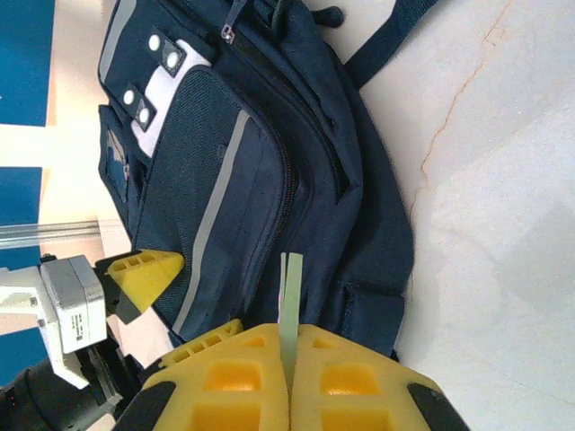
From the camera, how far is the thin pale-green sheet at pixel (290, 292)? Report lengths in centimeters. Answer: 9.0 centimeters
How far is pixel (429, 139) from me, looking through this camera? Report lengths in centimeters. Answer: 20.8 centimeters
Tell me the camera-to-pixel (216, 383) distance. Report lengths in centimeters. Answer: 6.9 centimeters
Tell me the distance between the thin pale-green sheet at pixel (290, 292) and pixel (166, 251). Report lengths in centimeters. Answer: 25.0 centimeters
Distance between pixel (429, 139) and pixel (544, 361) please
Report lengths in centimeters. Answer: 12.9 centimeters
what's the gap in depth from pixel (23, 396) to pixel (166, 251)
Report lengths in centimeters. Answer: 9.2 centimeters
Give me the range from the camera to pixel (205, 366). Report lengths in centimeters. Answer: 6.8 centimeters
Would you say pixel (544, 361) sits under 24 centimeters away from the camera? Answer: Yes
